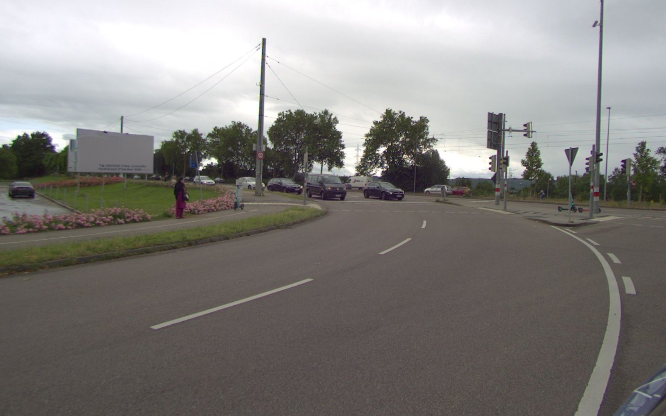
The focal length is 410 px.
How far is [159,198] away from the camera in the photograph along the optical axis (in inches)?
1321

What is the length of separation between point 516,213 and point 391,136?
1937 inches

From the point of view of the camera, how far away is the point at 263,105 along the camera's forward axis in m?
31.1

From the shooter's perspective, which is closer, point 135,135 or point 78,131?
point 78,131

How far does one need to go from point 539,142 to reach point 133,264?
61924 millimetres

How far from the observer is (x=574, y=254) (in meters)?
9.72

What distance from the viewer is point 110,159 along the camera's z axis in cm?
4695

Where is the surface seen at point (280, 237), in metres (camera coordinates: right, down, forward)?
(-1.52, 0.83, 11.82)

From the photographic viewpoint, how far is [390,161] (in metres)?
72.4

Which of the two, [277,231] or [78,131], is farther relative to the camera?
[78,131]

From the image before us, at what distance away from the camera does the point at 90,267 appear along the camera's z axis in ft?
25.4

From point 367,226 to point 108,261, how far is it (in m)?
8.98

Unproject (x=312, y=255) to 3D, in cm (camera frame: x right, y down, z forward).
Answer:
(-45, 101, 905)

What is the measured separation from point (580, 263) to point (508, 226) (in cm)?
710

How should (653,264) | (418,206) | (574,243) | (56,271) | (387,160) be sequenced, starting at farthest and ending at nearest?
(387,160) → (418,206) → (574,243) → (653,264) → (56,271)

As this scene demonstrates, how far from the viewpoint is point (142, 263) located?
818 centimetres

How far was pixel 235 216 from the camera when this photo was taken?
54.8 ft

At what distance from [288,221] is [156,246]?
608 cm

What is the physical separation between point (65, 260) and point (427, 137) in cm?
7039

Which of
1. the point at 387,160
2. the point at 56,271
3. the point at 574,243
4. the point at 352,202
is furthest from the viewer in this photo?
the point at 387,160

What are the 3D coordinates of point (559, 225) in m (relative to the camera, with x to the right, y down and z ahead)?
(8.72, 0.64, 16.06)

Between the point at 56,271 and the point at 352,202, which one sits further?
the point at 352,202

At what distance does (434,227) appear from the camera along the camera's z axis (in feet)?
48.2
